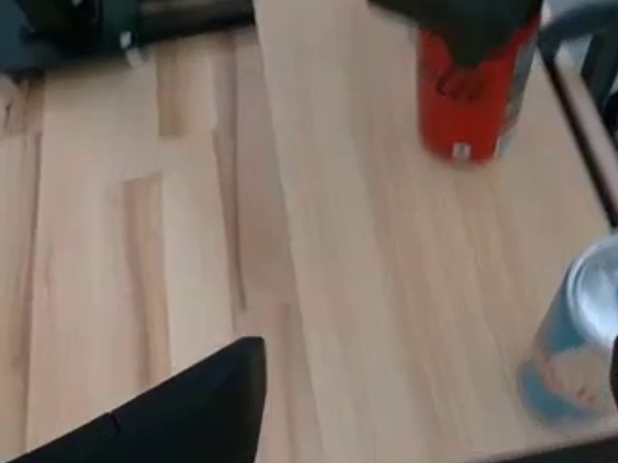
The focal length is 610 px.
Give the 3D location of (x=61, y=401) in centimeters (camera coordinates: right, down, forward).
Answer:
(-15.7, 10.9, 41.3)

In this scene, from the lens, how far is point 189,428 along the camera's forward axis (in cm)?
7.6

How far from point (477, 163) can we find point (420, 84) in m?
0.07

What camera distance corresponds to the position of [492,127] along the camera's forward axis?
1.173 ft

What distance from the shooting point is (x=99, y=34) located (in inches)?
20.79

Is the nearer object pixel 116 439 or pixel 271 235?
pixel 116 439

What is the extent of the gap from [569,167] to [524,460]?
0.25 m

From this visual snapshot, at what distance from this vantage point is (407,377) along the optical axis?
0.34 meters

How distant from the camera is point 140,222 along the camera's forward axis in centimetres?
46.7

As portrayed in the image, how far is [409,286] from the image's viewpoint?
363mm

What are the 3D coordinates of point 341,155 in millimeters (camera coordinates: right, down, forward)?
(23, -50, 412)

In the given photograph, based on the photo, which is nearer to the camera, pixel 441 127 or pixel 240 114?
pixel 441 127

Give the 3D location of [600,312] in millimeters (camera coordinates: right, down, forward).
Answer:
(103, 29, 205)

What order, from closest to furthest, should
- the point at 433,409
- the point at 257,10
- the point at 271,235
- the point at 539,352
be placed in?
the point at 539,352 < the point at 433,409 < the point at 271,235 < the point at 257,10

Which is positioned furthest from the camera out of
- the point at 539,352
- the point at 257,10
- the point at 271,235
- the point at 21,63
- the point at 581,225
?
the point at 21,63

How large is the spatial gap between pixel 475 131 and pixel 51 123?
1.133 feet

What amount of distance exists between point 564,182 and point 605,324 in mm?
195

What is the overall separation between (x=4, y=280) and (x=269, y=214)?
0.19 m

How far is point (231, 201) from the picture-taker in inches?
18.25

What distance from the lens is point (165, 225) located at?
1.515ft

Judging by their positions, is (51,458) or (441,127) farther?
(441,127)

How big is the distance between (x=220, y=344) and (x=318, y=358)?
0.289 ft

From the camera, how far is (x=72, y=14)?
0.52 meters
